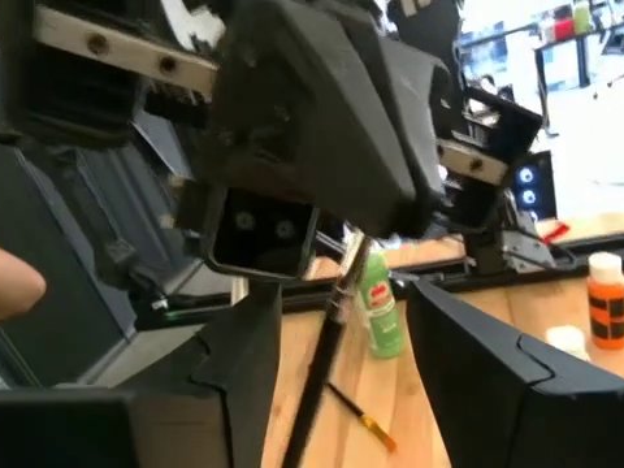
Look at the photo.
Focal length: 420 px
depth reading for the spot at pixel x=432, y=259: 70 cm
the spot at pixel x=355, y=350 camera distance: 57 cm
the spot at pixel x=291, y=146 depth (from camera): 11 cm
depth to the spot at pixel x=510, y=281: 59 cm
